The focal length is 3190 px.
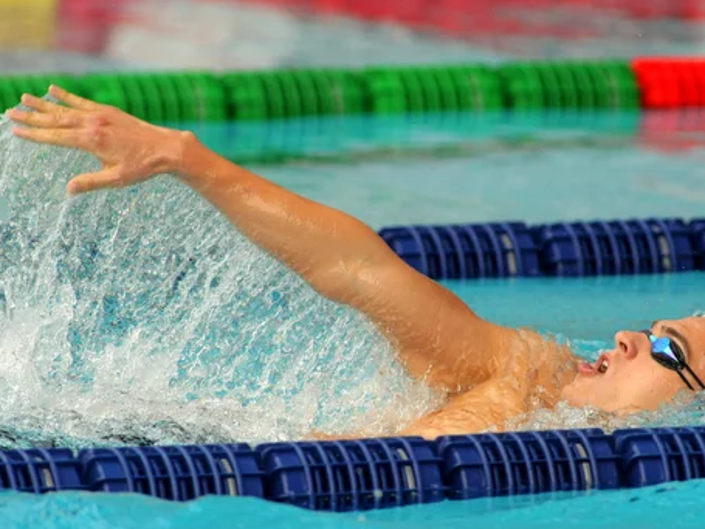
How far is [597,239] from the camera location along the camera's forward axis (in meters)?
10.5

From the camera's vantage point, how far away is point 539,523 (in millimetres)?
5960

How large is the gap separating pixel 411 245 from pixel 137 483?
13.8 ft

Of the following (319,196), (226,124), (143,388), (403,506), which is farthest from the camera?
(226,124)

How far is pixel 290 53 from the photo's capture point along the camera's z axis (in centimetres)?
1759

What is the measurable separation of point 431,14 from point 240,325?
44.2ft

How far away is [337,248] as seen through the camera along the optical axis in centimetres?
607

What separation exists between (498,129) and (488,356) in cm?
847

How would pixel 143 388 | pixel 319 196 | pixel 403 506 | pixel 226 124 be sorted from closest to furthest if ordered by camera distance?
pixel 403 506, pixel 143 388, pixel 319 196, pixel 226 124

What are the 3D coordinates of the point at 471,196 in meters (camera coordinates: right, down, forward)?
(0.45, -0.26, 12.05)

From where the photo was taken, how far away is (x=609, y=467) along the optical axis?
20.7ft

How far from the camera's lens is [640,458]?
6270 mm

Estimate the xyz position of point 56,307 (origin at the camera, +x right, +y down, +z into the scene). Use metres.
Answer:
(-0.68, 0.10, 7.30)

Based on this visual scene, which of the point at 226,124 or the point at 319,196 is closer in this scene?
the point at 319,196

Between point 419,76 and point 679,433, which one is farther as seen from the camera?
point 419,76

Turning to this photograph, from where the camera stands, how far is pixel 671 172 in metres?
13.0

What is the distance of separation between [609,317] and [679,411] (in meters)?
2.91

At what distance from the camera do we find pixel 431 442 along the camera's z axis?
6271mm

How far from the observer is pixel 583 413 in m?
6.54

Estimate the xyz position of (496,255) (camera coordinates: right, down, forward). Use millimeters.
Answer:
(460, -30, 10174)

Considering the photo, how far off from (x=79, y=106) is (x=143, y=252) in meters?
1.40

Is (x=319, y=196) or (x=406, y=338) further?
(x=319, y=196)

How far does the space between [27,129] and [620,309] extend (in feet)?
14.1
